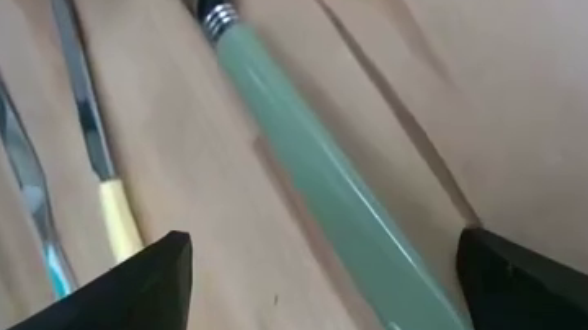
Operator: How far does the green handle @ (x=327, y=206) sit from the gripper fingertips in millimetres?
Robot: 11 mm
